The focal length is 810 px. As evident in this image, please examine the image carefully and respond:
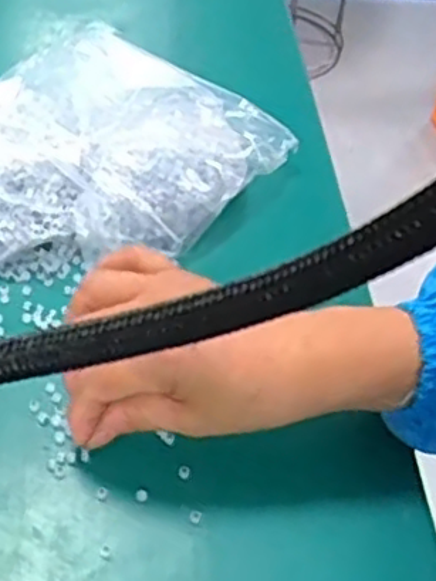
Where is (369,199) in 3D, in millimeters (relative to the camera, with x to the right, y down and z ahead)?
(392, -234, 2082)

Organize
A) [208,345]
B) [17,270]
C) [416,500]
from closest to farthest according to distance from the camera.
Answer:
[208,345] → [416,500] → [17,270]

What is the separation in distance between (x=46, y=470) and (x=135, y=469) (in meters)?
0.043

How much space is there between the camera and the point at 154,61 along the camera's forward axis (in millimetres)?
567

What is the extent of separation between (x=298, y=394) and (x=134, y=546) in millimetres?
102

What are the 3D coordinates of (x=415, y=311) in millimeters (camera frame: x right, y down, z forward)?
(97, 10, 404)

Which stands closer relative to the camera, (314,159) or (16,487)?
(16,487)

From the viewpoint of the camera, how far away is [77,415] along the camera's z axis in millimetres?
391

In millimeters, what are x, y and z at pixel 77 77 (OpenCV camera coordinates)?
(-96, -146, 548)

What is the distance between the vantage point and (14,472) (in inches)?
15.72

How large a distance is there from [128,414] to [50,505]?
0.178 ft

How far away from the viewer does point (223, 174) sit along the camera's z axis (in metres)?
0.522

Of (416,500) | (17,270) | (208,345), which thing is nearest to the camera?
(208,345)

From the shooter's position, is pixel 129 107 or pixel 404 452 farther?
pixel 129 107

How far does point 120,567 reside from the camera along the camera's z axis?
0.375 meters

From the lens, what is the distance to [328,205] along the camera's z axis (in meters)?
0.579

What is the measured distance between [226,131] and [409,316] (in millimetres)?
204

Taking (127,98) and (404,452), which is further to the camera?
(127,98)

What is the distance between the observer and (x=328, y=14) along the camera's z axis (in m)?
2.308

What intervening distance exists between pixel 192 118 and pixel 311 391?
9.37 inches

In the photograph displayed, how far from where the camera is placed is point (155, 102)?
55.0cm

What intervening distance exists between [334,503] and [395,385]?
69 mm

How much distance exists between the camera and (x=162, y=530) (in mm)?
388
